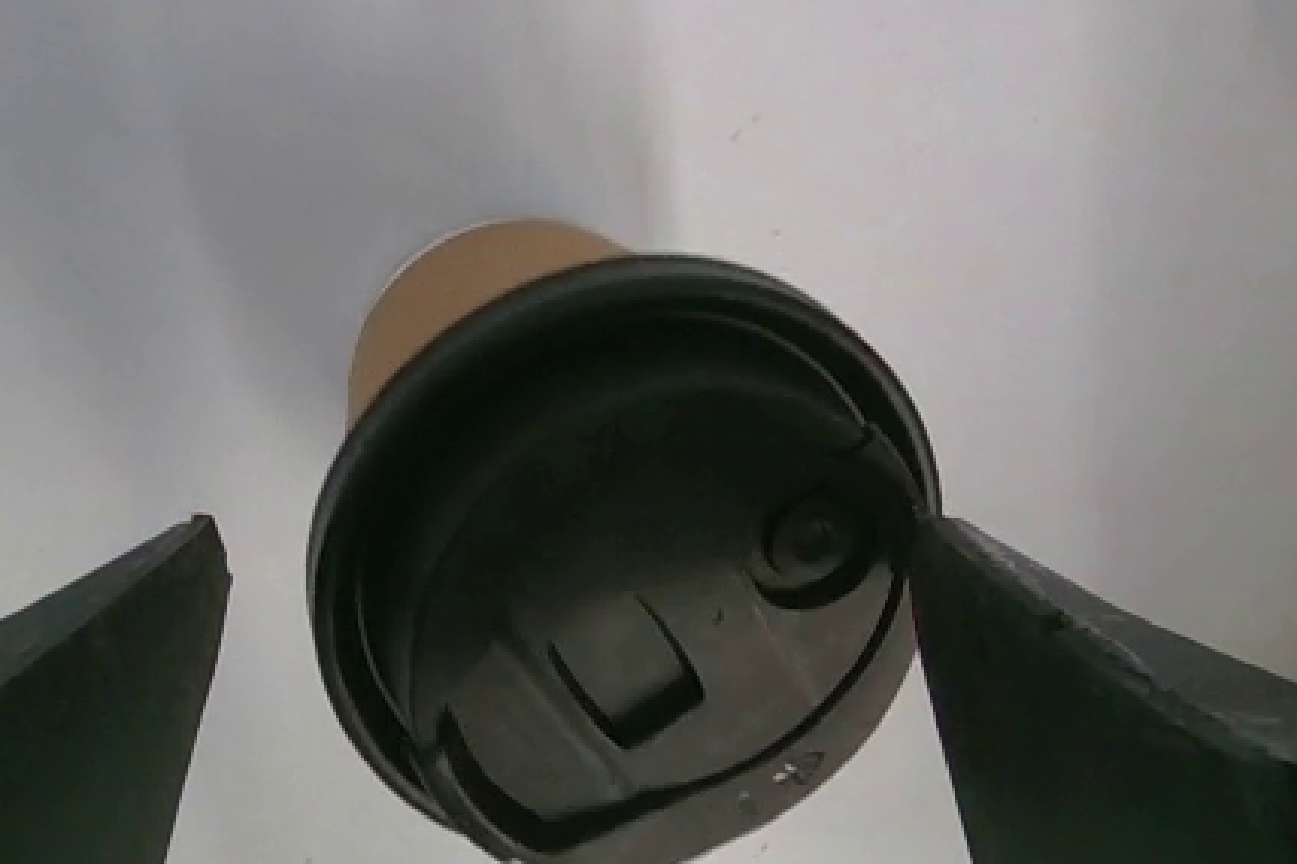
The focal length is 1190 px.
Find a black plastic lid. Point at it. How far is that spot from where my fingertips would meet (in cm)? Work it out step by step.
Where the fingertips would meet: pixel (562, 547), depth: about 14.9 cm
Black plastic lid: pixel (616, 519), depth: about 14.0 cm
Forward = object depth - fingertip depth = 14.0 - 14.9 = -0.9 cm
Right of the fingertips: about 0.7 cm
Down from the fingertips: about -0.4 cm
Total distance = sqrt(forward^2 + right^2 + down^2) = sqrt((-0.9)^2 + 0.7^2 + (-0.4)^2) = 1.2 cm
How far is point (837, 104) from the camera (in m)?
0.24
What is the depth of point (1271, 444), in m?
0.30
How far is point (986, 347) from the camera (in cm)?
26.9
